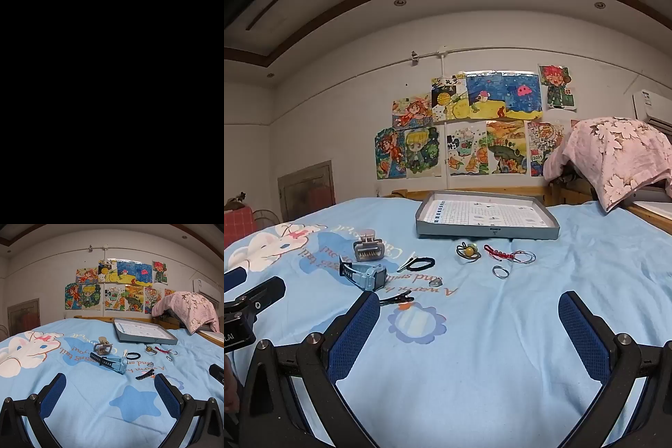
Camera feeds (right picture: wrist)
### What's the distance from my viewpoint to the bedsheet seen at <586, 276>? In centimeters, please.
About 24.9 cm.

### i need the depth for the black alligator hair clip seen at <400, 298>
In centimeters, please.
Looks like 26.6 cm.

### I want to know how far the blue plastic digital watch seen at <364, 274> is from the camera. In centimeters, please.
I'd say 30.2 cm.

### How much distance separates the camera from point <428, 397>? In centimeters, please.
Around 12.0 cm.

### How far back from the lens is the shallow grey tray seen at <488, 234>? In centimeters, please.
Roughly 47.6 cm.

